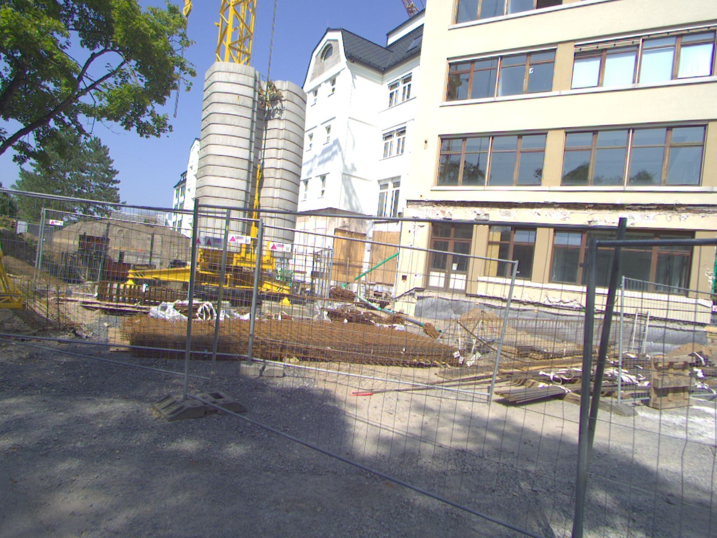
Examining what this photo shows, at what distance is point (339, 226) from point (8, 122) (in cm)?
2244

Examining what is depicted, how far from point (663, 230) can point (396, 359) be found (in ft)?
52.3

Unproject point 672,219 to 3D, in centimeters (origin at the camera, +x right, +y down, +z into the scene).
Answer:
(1260, -193, 1800)

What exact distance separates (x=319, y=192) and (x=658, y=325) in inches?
989

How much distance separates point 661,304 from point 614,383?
40.9 ft

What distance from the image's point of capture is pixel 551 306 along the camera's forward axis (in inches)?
787

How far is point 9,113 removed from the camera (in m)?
14.9

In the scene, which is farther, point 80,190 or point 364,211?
point 80,190

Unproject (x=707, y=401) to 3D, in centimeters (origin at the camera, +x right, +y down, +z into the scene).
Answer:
(650, 238, 829)

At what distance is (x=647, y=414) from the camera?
22.3 feet

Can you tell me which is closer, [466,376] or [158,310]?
[466,376]

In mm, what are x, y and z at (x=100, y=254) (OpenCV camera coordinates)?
(-9643, -519, 16394)

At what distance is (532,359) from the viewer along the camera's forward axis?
10687 millimetres

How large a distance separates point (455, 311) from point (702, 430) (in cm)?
1574

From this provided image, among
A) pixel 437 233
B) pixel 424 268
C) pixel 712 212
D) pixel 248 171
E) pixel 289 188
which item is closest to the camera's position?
pixel 248 171

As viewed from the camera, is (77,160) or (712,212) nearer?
(712,212)

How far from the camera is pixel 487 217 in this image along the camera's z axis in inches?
848

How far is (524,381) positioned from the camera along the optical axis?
25.1 ft

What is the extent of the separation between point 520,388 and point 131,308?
28.0 feet

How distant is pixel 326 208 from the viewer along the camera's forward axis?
114 ft

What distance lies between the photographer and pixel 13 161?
15404mm

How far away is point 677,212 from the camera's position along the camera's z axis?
59.2 feet

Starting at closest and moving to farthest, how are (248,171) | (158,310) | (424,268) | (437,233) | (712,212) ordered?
(158,310)
(248,171)
(712,212)
(424,268)
(437,233)
